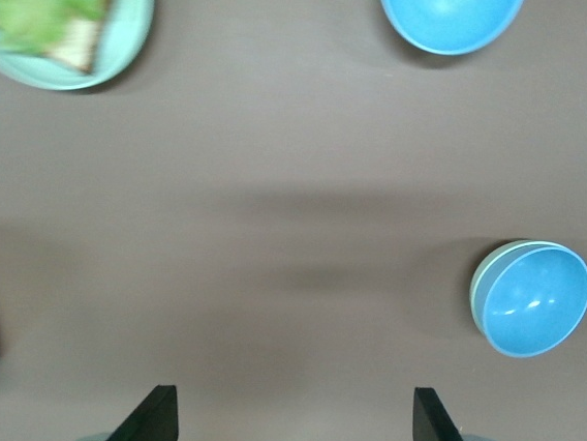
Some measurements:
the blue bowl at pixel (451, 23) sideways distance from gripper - 14.3 cm right
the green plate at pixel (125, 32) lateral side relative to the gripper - left
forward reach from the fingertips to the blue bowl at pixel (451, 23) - 27.2 cm
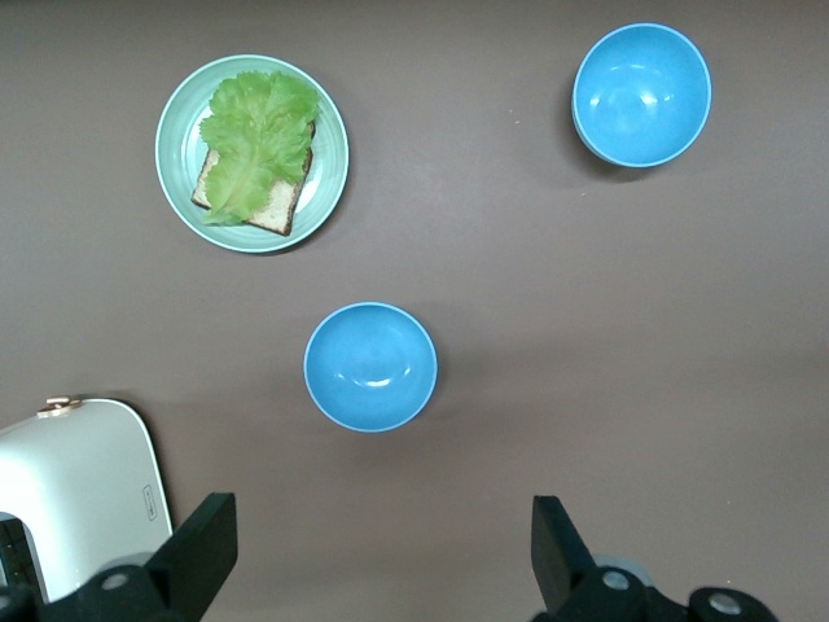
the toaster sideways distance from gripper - 28.7 cm left
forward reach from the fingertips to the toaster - 26.6 cm
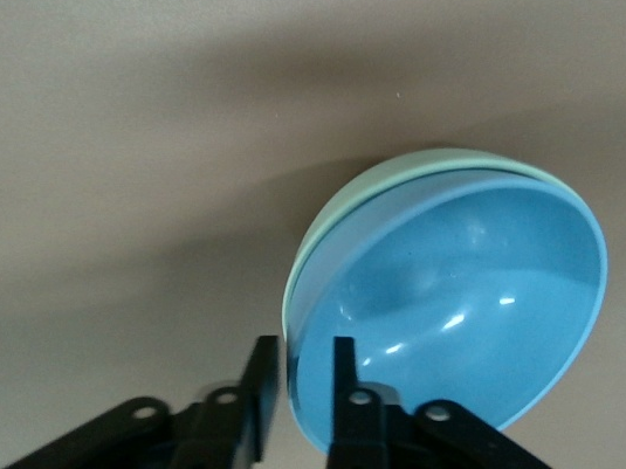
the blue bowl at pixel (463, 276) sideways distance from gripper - 7.0 cm right
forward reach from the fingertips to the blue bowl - 4.6 cm
